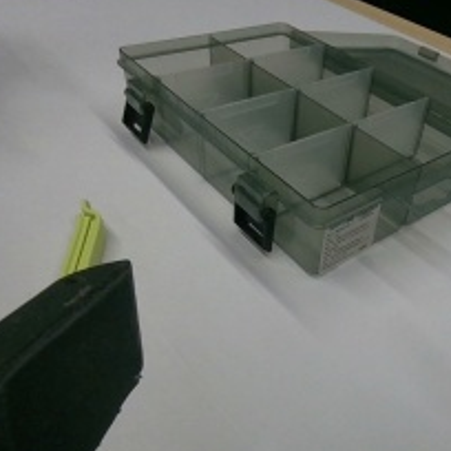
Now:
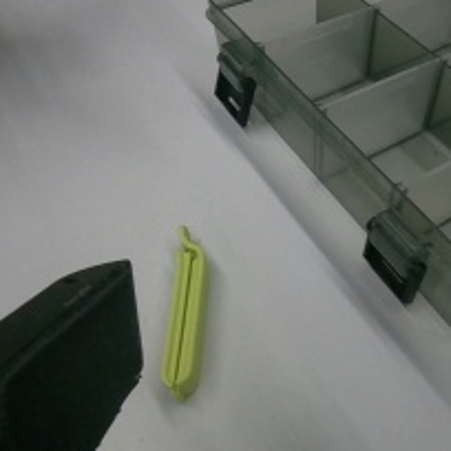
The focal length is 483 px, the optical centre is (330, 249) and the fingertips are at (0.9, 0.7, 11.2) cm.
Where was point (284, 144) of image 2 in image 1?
[179, 158]
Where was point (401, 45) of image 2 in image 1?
[270, 84]
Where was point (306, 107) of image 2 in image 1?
[190, 114]
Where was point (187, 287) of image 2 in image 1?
[83, 240]
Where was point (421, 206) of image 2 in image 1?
[270, 166]
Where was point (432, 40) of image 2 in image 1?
[295, 82]
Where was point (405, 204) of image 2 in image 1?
[259, 168]
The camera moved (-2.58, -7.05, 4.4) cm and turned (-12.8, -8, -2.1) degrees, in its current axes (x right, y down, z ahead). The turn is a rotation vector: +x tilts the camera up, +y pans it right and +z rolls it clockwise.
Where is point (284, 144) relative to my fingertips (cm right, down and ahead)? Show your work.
Match in image 1: (179, 158)
Lens distortion: small
With the camera's turn undone = (179, 158) rotated by (12.8, 8, 2.1) degrees = (248, 40)
Disparity in y = 40 − 144 = -104 px
Pixels from centre = 40 − 249 = -209 px
Depth = (focal length × move down − pixels from centre × move ahead) ÷ disparity = (483 × (-7.05) − (-209) × 4.4) ÷ (-104) = (-3405.15 − (-919.6)) ÷ (-104) = -2485.55 ÷ (-104) = 23.9 cm
Right of the camera = (x − centre x) × depth ÷ focal length = (284 − 330) × 23.9 ÷ 483 = -2.3 cm
Down from the camera = (y − centre y) × depth ÷ focal length = (144 − 249) × 23.9 ÷ 483 = -5.2 cm
Offset = (right, down, depth) − fingertips = (-2.3, -5.2, 23.9) − (0.9, 0.7, 11.2) = (-3.2, -5.9, 12.7) cm
Between the fingers? no
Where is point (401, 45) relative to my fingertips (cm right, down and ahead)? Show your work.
Match in image 1: (270, 84)
Lens distortion: small
With the camera's turn undone = (270, 84) rotated by (12.8, 8, 2.1) degrees = (344, -48)
Disparity in y = -48 − 45 = -93 px
Pixels from centre = -48 − 249 = -297 px
Depth = (focal length × move down − pixels from centre × move ahead) ÷ disparity = (483 × (-7.05) − (-297) × 4.4) ÷ (-93) = (-3405.15 − (-1306.8)) ÷ (-93) = -2098.35 ÷ (-93) = 22.6 cm
Right of the camera = (x − centre x) × depth ÷ focal length = (401 − 330) × 22.6 ÷ 483 = 3.3 cm
Down from the camera = (y − centre y) × depth ÷ focal length = (45 − 249) × 22.6 ÷ 483 = -9.5 cm
Offset = (right, down, depth) − fingertips = (3.3, -9.5, 22.6) − (0.9, 0.7, 11.2) = (2.4, -10.2, 11.4) cm
Between the fingers? no
